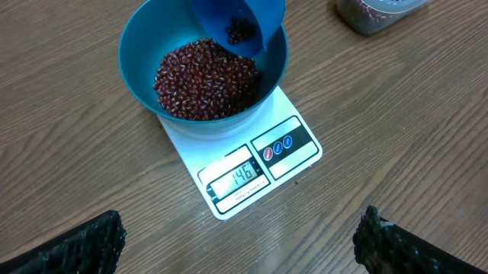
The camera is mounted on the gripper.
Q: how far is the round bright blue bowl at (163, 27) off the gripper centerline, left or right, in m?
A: 0.095m left
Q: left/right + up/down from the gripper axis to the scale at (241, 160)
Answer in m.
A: 0.004m left, 0.081m down
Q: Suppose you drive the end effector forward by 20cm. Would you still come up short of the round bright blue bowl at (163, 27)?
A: Yes
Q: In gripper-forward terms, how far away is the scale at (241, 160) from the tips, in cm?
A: 18.1cm
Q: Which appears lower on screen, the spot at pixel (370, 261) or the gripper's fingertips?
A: The spot at pixel (370, 261)
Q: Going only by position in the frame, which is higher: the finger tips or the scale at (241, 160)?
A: The scale at (241, 160)
